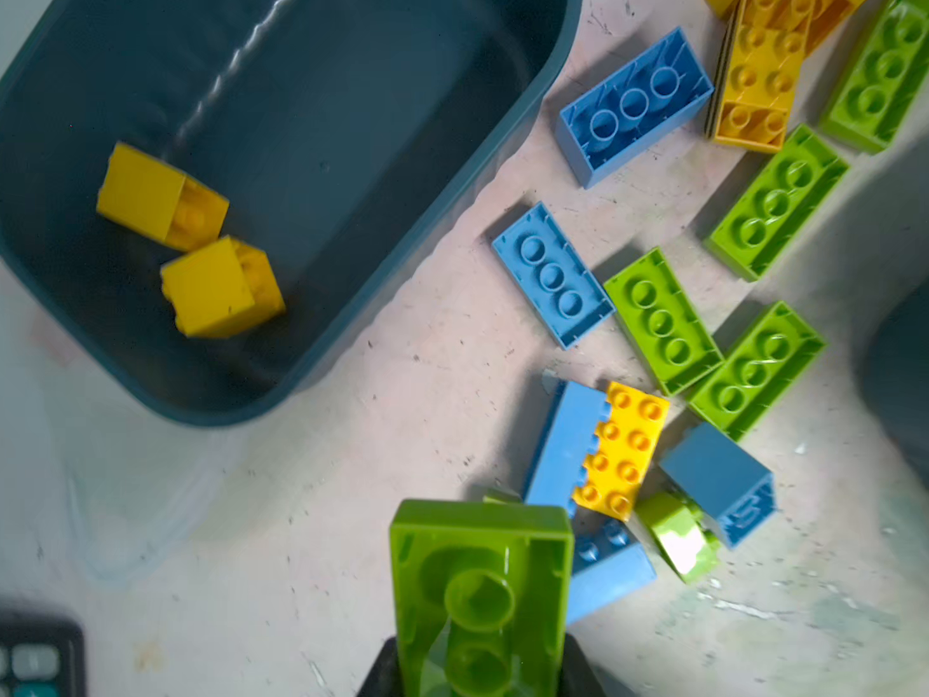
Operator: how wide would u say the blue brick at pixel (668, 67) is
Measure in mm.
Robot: I'd estimate 36 mm.
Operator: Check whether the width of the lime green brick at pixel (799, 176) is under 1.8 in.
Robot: yes
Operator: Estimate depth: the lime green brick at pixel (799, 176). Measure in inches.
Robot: Depth: 8.3 in.
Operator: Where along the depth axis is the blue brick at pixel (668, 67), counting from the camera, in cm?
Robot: 19.6 cm, roughly.
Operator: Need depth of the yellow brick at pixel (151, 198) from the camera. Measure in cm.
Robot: Estimated at 20.2 cm.
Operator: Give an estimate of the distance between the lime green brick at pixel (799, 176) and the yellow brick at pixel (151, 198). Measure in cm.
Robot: I'd say 31.2 cm.
